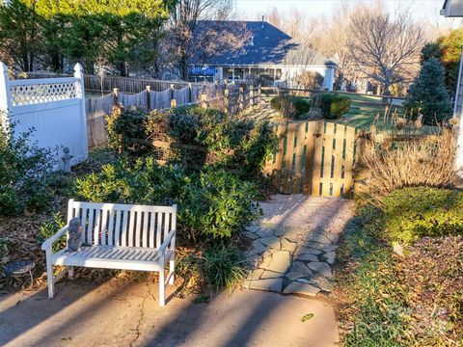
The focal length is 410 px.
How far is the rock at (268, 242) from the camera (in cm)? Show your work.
Endpoints: (258, 239), (280, 244)
True size ≈ 27.9 cm
Size in pixels = √((280 - 258)² + (244 - 239)²) = 23 px
Distance = focal length × true size / size in pixels = 410 × 27.9 / 23 = 497.3 cm
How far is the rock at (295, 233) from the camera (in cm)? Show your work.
Endpoints: (285, 229), (307, 232)
True size ≈ 29.0 cm
Size in pixels = √((307 - 285)² + (232 - 229)²) = 22 px
Distance = focal length × true size / size in pixels = 410 × 29.0 / 22 = 540.5 cm
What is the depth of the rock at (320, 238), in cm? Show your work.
Endpoints: (306, 237), (331, 241)
True size ≈ 32.6 cm
Size in pixels = √((331 - 306)² + (241 - 237)²) = 25 px
Distance = focal length × true size / size in pixels = 410 × 32.6 / 25 = 534.6 cm
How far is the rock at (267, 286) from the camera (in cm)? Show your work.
Endpoints: (249, 282), (282, 285)
True size ≈ 33.7 cm
Size in pixels = √((282 - 249)² + (285 - 282)²) = 33 px
Distance = focal length × true size / size in pixels = 410 × 33.7 / 33 = 418.7 cm
